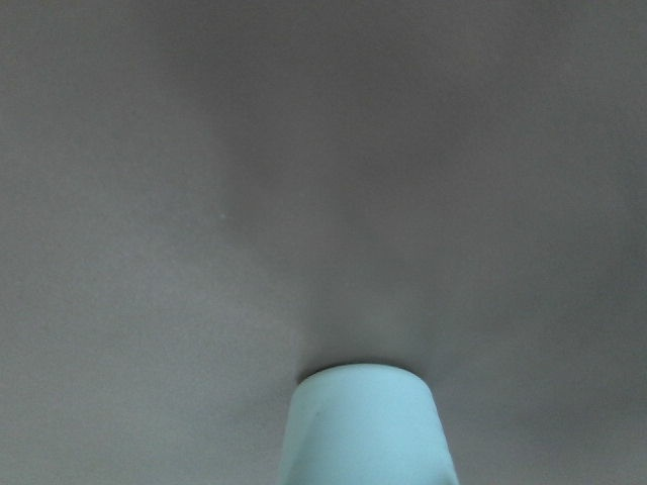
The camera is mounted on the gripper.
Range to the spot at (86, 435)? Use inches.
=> 9.5 in or so.
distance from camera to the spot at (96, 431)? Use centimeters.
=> Looks like 23.6 cm.
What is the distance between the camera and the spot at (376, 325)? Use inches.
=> Roughly 6.4 in from the viewpoint.
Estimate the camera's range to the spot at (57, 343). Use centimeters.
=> 16.9 cm from the camera.
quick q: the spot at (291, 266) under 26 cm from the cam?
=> Yes
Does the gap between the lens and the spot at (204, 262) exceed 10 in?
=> No
